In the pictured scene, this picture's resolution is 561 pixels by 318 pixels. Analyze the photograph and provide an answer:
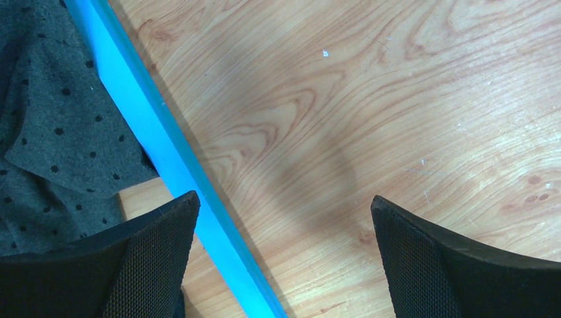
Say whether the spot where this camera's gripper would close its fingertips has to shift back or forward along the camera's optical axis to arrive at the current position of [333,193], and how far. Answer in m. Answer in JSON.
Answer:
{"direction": "forward", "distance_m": 0.024}

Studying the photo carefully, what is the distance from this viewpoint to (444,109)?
14.5 cm

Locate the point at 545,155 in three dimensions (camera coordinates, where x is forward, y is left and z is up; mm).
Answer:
(143, -131, 3)

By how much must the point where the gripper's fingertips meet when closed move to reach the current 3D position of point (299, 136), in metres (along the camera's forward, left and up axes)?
(0.016, -0.009, 0.033)

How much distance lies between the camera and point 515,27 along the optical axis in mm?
128

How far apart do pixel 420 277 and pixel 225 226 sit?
0.13 metres

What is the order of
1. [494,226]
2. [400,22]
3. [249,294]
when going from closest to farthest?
[400,22] → [494,226] → [249,294]

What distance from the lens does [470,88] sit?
14.0 cm

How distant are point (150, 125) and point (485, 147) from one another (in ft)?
0.61

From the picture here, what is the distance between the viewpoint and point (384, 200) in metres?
0.13

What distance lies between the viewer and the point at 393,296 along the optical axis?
0.387 ft

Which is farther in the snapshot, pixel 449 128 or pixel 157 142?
pixel 157 142

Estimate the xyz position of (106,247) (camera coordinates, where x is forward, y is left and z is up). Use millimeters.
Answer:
(78, 49, -23)

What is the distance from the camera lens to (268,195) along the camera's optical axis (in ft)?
0.60

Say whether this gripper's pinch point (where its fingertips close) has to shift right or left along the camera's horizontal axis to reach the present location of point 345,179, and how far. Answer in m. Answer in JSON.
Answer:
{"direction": "right", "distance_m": 0.036}

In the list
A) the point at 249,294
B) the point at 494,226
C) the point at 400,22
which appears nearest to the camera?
the point at 400,22

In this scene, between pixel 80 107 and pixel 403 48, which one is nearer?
pixel 403 48

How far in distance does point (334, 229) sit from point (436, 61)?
0.363ft

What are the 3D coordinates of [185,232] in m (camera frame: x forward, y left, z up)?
(0.130, 0.046, -0.032)

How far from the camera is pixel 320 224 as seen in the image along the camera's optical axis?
183 millimetres

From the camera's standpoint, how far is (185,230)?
130 millimetres

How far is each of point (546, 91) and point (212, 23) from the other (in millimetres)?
170

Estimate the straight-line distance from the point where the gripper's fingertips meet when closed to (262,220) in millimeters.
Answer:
49

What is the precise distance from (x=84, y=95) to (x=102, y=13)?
4.6 cm

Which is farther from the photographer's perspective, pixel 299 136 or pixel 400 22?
pixel 299 136

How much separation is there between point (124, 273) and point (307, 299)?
0.508 ft

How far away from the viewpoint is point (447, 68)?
13.9 cm
